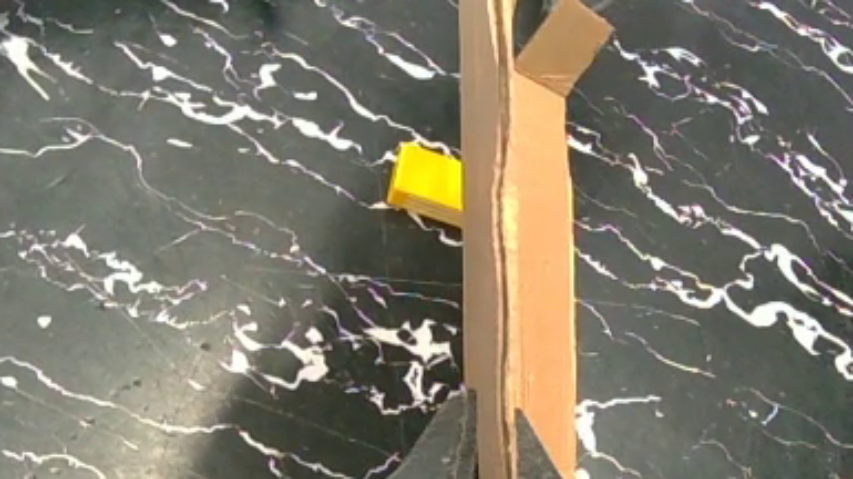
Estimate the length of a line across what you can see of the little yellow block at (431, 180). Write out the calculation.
Real span ≈ 3.1 cm
Opposite edges: (421, 213), (441, 154)
Span in pixels = √((441 − 421)² + (213 − 154)²) = 62 px
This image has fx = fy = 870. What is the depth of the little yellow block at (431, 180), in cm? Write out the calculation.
Distance from the camera = focal length × real span ÷ span in pixels = 870 × 3.1 ÷ 62 = 43.5 cm
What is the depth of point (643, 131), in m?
0.512
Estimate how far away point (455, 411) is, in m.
0.136
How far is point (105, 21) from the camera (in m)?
0.400
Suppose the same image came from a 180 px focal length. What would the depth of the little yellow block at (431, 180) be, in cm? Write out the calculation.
Distance from the camera = focal length × real span ÷ span in pixels = 180 × 3.1 ÷ 62 = 9.0 cm
